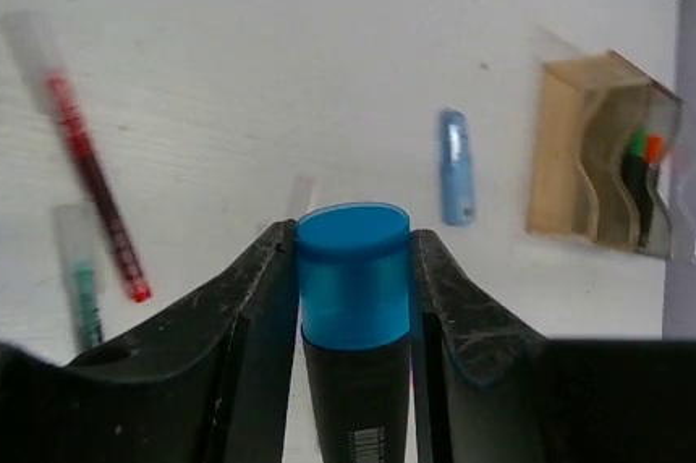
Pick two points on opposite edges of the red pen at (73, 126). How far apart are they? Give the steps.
Physical span ≈ 14.0 cm
Endpoints: (22, 14), (151, 295)
Span in pixels = √((151 − 22)² + (295 − 14)²) = 309 px
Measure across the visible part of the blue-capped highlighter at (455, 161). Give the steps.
Physical span ≈ 8.4 cm
Endpoints: (453, 110), (459, 225)
Span in pixels = √((459 − 453)² + (225 − 110)²) = 115 px
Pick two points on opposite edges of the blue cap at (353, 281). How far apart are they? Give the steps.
Physical span ≈ 3.4 cm
Endpoints: (353, 204), (353, 348)
Span in pixels = 348 − 204 = 144 px
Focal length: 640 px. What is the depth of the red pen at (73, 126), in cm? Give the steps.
Depth = focal length × physical span ÷ span in pixels = 640 × 14.0 ÷ 309 = 29.0 cm
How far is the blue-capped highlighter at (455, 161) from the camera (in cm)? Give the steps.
Depth = focal length × physical span ÷ span in pixels = 640 × 8.4 ÷ 115 = 46.7 cm
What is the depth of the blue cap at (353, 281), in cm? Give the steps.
Depth = focal length × physical span ÷ span in pixels = 640 × 3.4 ÷ 144 = 15.1 cm
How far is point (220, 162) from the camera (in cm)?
34.3
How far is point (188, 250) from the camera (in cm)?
32.9
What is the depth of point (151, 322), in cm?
8.9
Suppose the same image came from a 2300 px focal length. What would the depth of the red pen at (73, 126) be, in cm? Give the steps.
Depth = focal length × physical span ÷ span in pixels = 2300 × 14.0 ÷ 309 = 104.2 cm
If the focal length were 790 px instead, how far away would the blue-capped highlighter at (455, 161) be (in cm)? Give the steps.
Depth = focal length × physical span ÷ span in pixels = 790 × 8.4 ÷ 115 = 57.7 cm
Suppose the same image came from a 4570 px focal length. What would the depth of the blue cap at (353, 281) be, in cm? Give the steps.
Depth = focal length × physical span ÷ span in pixels = 4570 × 3.4 ÷ 144 = 107.9 cm
